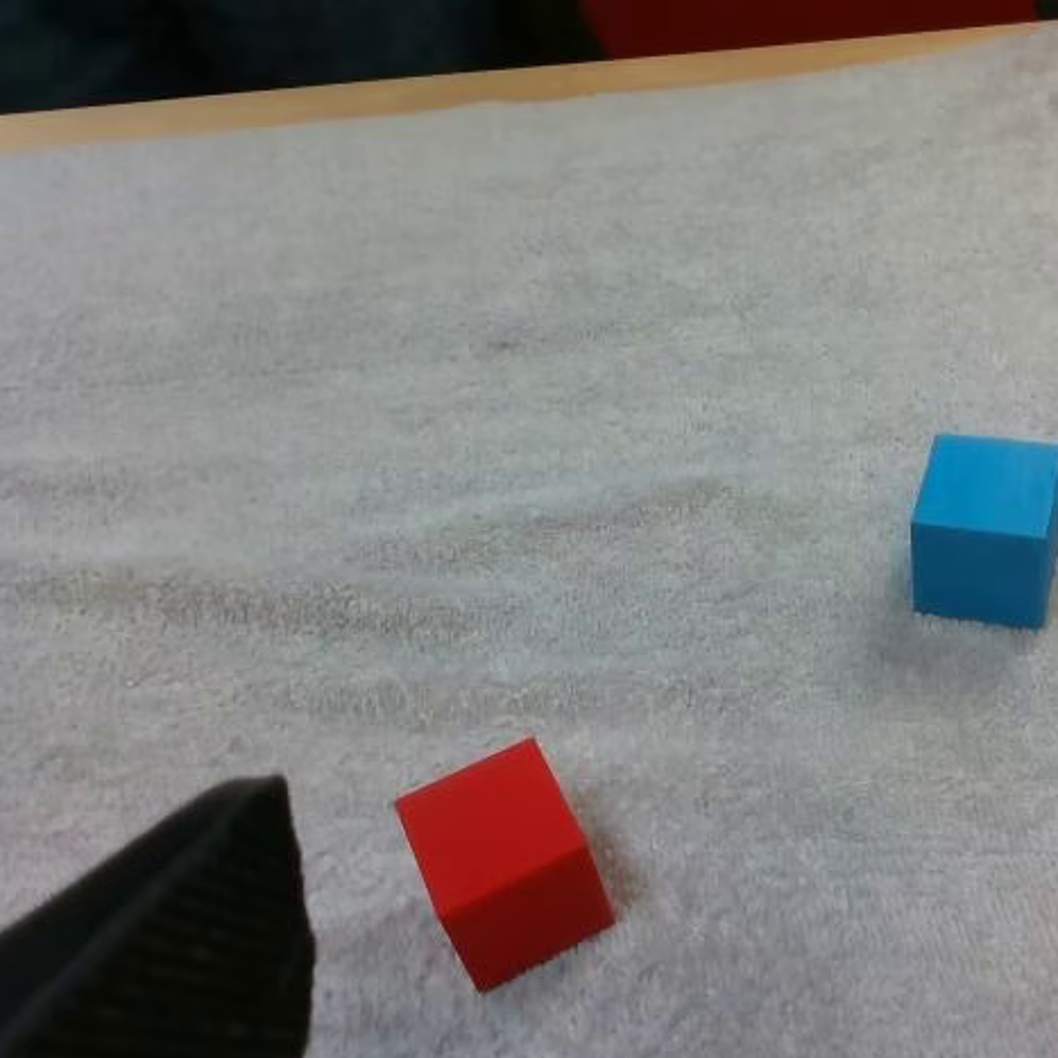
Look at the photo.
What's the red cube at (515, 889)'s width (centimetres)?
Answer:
roughly 3.9 cm
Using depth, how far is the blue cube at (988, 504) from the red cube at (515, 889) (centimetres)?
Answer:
roughly 17.1 cm
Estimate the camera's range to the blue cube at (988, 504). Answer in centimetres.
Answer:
roughly 39.7 cm
